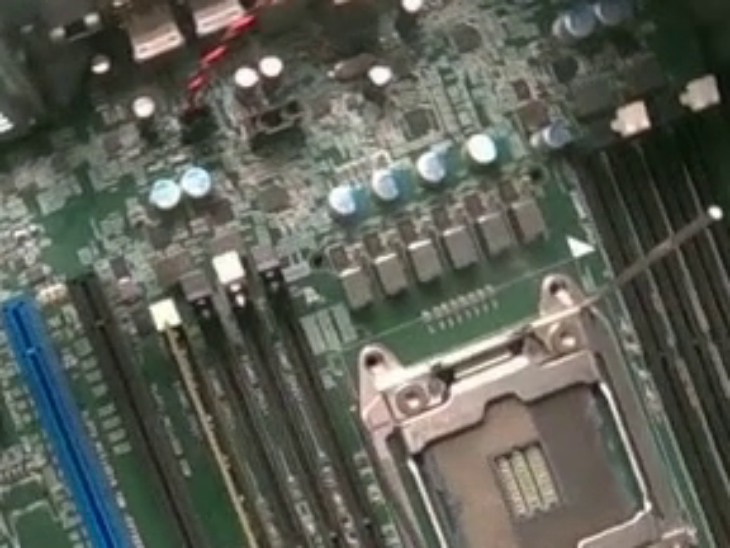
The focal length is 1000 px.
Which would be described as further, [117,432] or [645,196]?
[645,196]

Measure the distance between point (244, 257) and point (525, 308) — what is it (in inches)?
3.25

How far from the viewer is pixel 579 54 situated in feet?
0.993

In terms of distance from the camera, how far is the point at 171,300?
0.279 m

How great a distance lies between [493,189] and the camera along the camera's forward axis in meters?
0.296

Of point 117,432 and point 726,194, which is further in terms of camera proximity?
point 726,194

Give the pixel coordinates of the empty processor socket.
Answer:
(523, 483)

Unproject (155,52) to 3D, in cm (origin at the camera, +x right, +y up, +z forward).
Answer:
(-5.6, 6.0, 27.0)

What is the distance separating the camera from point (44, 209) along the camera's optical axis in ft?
0.916

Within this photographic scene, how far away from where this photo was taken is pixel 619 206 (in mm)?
302

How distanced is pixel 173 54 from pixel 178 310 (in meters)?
0.070

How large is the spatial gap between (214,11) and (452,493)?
0.491ft

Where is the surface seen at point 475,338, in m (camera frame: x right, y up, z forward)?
(0.031, -0.019, 0.293)

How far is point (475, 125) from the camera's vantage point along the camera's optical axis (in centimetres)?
29.7

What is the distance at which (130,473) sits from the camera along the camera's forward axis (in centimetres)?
27.8

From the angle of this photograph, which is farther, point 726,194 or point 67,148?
point 726,194

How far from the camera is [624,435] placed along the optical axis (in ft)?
0.959
